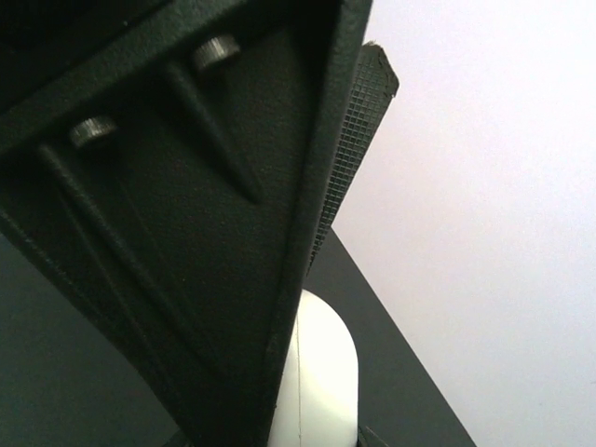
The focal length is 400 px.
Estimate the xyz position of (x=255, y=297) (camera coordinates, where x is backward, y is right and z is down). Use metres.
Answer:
(-0.072, -0.008, 0.013)

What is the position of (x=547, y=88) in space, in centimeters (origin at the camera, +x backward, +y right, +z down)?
(-56.6, 33.3, -18.2)

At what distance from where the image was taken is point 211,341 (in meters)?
0.074

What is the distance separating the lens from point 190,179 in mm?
67

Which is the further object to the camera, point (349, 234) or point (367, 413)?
point (349, 234)

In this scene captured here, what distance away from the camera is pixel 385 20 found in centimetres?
67.7

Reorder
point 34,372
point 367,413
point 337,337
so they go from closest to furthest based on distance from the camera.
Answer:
point 337,337, point 34,372, point 367,413

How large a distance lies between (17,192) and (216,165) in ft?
0.105

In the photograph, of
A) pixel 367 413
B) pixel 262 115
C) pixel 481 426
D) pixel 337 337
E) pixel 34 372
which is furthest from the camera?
pixel 481 426

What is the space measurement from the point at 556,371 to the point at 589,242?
0.188 meters

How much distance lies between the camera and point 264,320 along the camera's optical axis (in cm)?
7.3

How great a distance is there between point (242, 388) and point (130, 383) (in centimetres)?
30.8

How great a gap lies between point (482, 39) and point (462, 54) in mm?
31

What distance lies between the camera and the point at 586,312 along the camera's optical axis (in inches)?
22.40

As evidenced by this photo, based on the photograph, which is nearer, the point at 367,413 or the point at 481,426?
the point at 367,413

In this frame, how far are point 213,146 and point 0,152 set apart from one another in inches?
1.26

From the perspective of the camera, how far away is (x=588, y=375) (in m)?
0.576

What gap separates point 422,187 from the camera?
2.210 ft

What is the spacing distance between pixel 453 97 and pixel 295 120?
2.096ft

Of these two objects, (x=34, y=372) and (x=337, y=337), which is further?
(x=34, y=372)

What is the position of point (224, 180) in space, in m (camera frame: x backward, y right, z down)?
(-0.067, -0.012, -0.007)

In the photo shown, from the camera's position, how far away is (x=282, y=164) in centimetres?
6.6

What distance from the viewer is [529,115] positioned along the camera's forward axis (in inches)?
22.88
